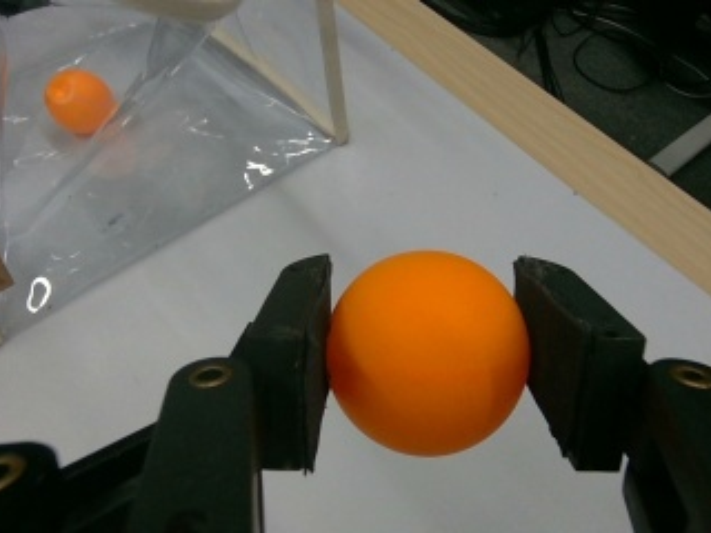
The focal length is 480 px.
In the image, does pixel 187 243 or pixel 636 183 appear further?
pixel 636 183

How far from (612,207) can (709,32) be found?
1.721 m

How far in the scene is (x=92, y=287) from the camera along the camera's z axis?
0.927 feet

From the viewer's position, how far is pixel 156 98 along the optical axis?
0.366 metres

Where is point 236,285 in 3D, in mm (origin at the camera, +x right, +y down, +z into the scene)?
(-69, 11, 287)

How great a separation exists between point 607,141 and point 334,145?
237 mm

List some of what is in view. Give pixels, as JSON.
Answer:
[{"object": "orange ball", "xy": [427, 352]}]

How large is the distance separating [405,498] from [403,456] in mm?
19

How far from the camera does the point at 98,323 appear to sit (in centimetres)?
27.1

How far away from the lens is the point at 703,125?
1.300 meters

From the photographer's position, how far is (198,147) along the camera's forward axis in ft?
1.124

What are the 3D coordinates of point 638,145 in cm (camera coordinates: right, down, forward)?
(78.8, -33.7, 129.1)

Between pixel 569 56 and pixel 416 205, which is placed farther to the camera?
pixel 569 56

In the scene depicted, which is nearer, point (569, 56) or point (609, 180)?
point (609, 180)

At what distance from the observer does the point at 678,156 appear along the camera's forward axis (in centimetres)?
122.9

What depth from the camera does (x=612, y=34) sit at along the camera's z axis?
1556 mm

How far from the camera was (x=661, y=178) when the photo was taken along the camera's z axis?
1.242 feet

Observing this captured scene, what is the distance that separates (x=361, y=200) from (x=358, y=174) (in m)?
0.024
